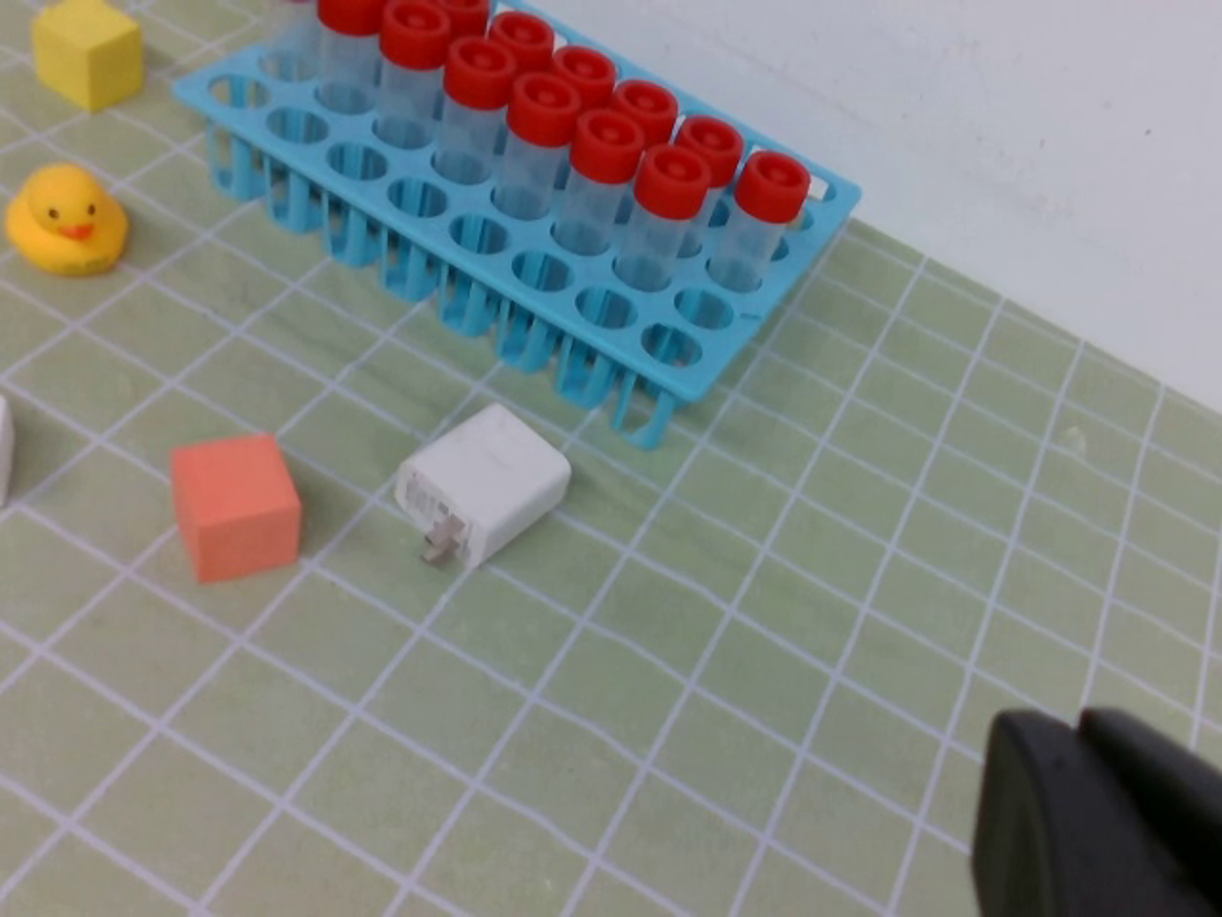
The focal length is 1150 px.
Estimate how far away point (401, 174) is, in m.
0.500
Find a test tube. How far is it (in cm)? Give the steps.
Position in the image: (774, 182)
Edges: (731, 291), (785, 156)
Apparent span = √((785 - 731)² + (291 - 156)²) = 145 px
True span ≈ 6.0 cm
Depth = focal length × true span / apparent span = 1150 × 6.0 / 145 = 47.6 cm
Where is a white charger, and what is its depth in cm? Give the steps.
Position in the image: (489, 478)
Edges: (421, 529), (540, 437)
Apparent span = √((540 - 421)² + (529 - 437)²) = 150 px
True span ≈ 5.9 cm
Depth = focal length × true span / apparent span = 1150 × 5.9 / 150 = 45.2 cm
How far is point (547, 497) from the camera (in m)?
0.448
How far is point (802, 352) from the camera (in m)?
0.569
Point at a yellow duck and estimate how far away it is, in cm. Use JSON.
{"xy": [65, 224], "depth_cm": 46.9}
